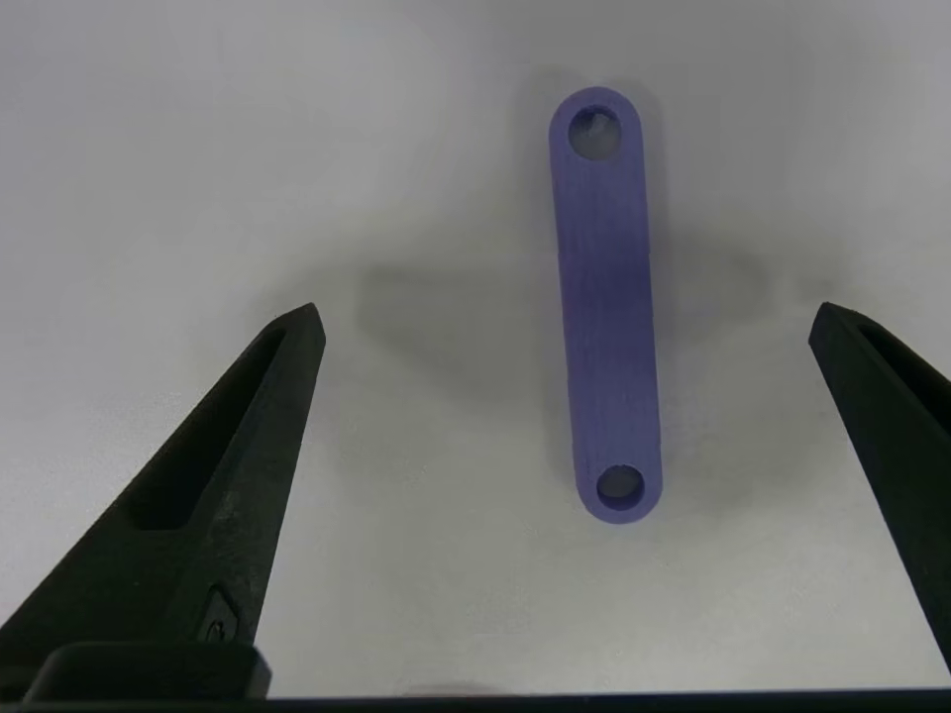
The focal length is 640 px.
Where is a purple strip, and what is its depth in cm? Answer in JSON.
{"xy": [606, 317], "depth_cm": 12.8}
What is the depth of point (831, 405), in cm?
13.7
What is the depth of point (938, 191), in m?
0.129
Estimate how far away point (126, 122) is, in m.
0.131
